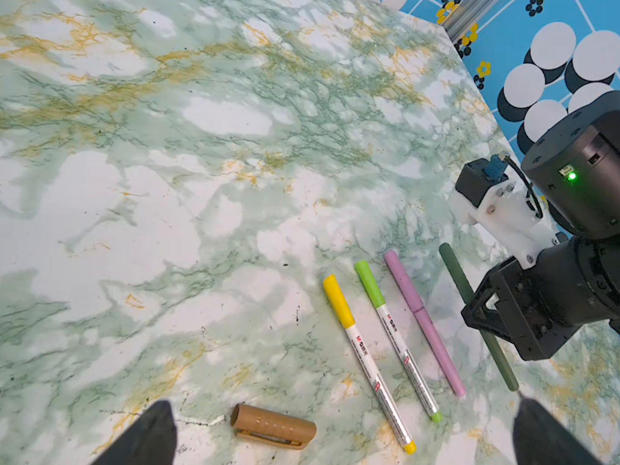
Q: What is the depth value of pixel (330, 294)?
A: about 0.338 meters
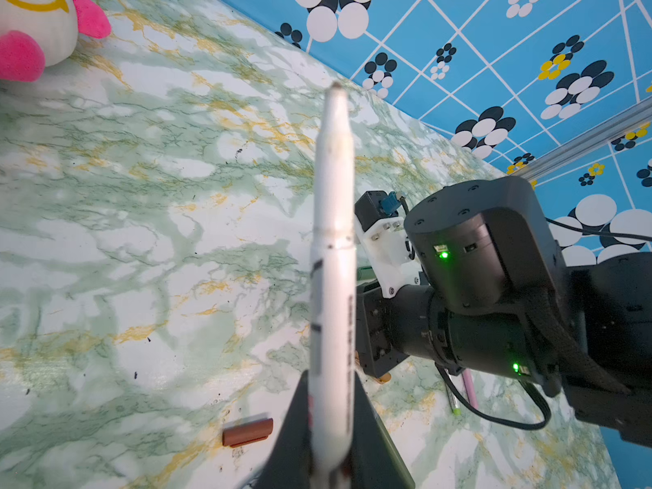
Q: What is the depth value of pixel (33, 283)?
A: about 0.209 meters
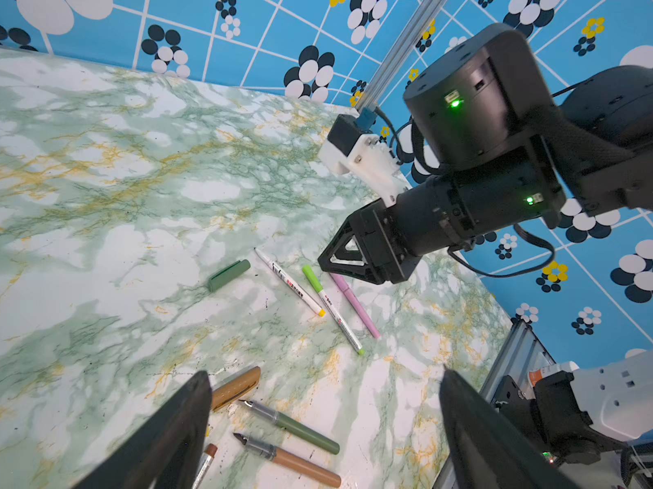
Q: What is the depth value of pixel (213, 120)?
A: about 0.474 meters
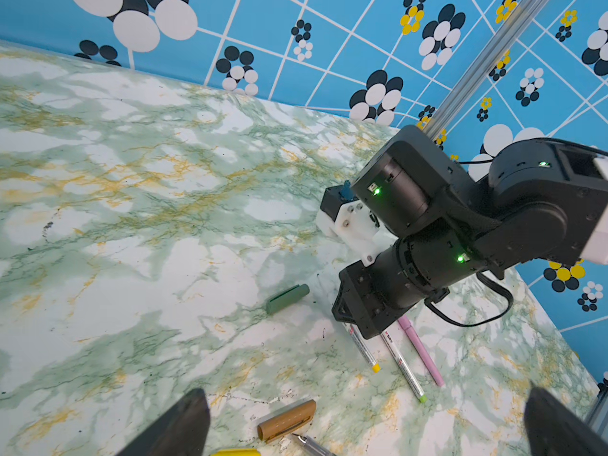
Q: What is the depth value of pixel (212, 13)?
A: about 0.520 meters
